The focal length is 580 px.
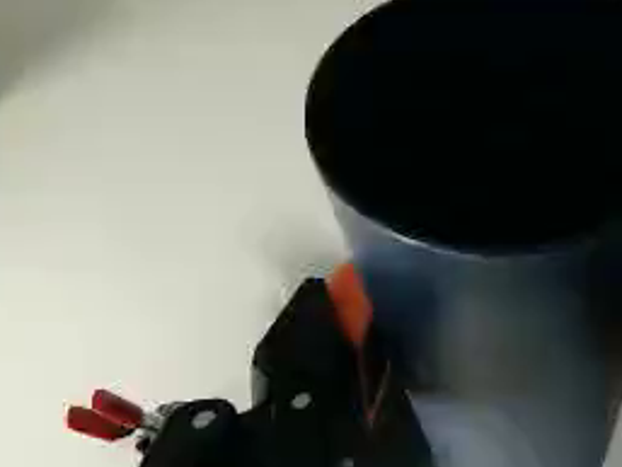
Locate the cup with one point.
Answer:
(523,332)

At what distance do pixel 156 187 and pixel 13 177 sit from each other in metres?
0.102

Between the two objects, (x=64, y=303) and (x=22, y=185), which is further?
(x=64, y=303)

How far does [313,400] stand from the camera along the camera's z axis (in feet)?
0.437

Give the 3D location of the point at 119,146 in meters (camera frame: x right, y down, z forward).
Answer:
(-0.153, -0.077, 0.563)

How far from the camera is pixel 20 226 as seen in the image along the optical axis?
61.3 cm

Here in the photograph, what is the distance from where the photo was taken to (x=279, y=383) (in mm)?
136

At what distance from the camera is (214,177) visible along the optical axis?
60.2cm

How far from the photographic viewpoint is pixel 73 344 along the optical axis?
739 mm

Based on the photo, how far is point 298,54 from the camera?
0.518 m

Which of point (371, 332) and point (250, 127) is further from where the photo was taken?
point (250, 127)

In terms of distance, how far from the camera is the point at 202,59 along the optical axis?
51.0 cm

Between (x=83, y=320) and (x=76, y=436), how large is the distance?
219 mm

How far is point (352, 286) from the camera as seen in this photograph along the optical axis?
165mm

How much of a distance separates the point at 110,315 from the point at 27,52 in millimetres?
310

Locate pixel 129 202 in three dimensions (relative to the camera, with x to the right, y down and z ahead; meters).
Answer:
(-0.154, -0.032, 0.608)

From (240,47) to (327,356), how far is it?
41.0 cm

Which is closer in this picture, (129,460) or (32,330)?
(32,330)
